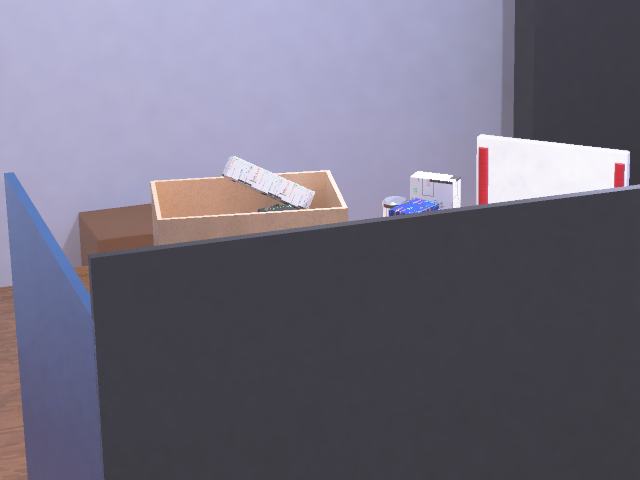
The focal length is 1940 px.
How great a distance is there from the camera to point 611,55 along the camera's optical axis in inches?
254.80

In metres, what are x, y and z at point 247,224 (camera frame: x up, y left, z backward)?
(0.031, 0.144, -3.869)

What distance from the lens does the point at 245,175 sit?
158.24 inches

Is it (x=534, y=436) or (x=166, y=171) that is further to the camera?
(x=166, y=171)

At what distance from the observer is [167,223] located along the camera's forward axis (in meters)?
3.85

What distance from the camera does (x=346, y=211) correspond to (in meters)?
3.89

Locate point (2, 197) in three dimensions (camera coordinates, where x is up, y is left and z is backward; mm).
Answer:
(143, 1067, -6533)

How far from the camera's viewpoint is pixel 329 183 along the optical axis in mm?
4076

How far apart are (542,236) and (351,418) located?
18.24 inches

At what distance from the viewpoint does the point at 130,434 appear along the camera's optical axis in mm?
3282

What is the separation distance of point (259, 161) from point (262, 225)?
9.632 feet

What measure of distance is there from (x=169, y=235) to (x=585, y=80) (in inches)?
114.87

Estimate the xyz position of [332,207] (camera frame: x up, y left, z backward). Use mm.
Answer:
(68, -26, -4053)

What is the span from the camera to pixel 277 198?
4.04 meters

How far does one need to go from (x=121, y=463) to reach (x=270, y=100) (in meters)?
3.56

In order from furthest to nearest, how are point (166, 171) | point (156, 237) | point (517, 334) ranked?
point (166, 171) > point (156, 237) > point (517, 334)

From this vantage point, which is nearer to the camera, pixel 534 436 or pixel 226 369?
pixel 226 369

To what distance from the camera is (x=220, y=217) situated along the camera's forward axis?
3.86 meters

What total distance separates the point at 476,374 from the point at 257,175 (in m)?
0.79

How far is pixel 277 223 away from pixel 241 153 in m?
2.91

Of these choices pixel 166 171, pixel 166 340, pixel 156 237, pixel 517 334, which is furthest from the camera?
pixel 166 171

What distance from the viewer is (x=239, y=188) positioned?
4.11 meters

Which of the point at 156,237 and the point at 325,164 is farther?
the point at 325,164
